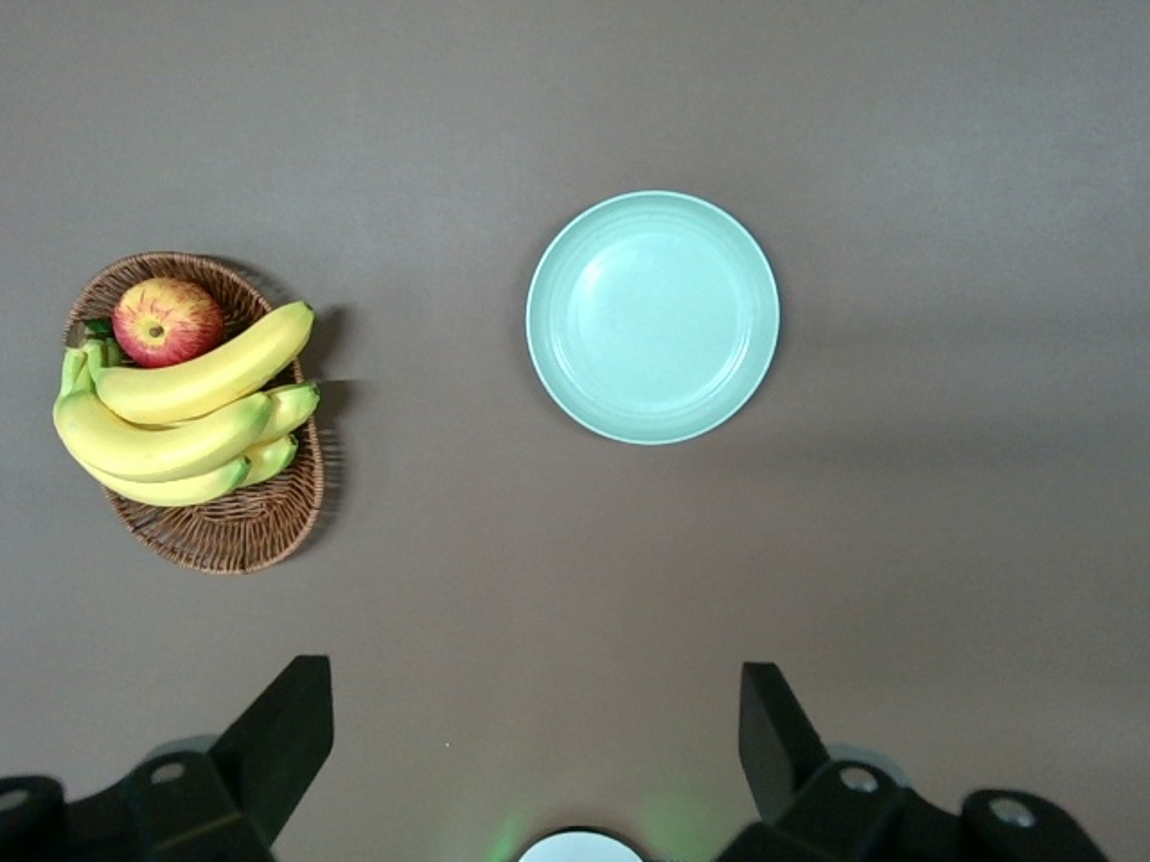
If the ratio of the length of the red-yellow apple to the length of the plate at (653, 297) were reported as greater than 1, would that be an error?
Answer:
yes
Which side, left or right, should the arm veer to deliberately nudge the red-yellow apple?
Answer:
left
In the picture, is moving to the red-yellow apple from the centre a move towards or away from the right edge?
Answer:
away from
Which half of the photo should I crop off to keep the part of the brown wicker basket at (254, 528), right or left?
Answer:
right
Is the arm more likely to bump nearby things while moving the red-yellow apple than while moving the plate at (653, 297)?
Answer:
no
